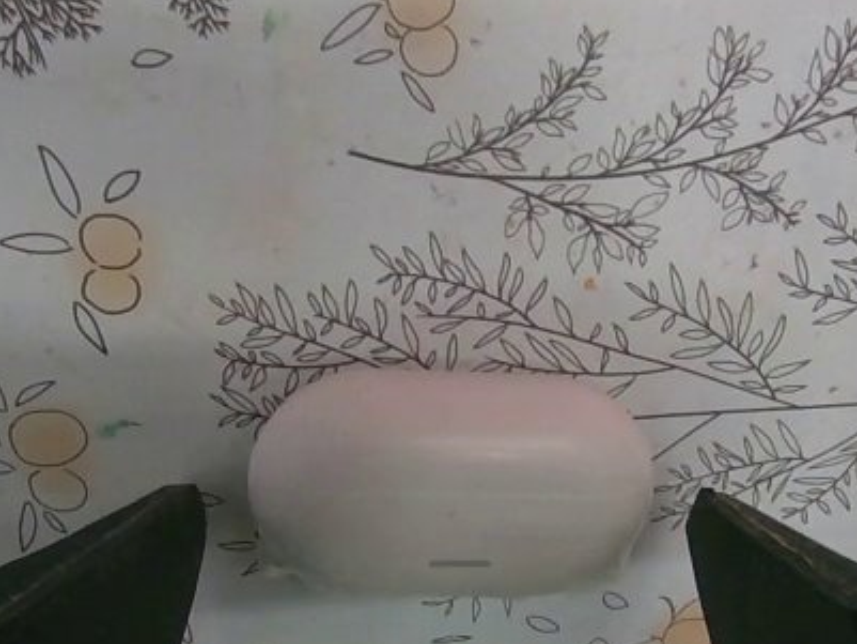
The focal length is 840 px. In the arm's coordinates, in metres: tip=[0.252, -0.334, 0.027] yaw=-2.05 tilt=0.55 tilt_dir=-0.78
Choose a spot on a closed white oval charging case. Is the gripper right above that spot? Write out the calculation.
Closed white oval charging case: pixel (449, 478)
Where the gripper would land: (445, 511)
Gap right in the image ≈ -0.002 m
Gap up in the image ≈ 0.014 m
Image right, in the arm's axes = (cos(yaw), sin(yaw)) = (cos(-2.05), sin(-2.05)) = (-0.461, -0.887)
Image up, in the arm's axes = (-sin(yaw), cos(yaw)) = (0.887, -0.461)
Move = gap right × image right + gap up × image up = -0.002 × (-0.461, -0.887) + 0.014 × (0.887, -0.461) = (0.013, -0.005) m
New position = tip + move = (0.252, -0.334) + (0.013, -0.005) = (0.265, -0.339) m
Length of the move = √(0.013² + (-0.005)²) = 0.014 m
Lined up (within 0.02 m)? 0.014 < 0.02, so yes
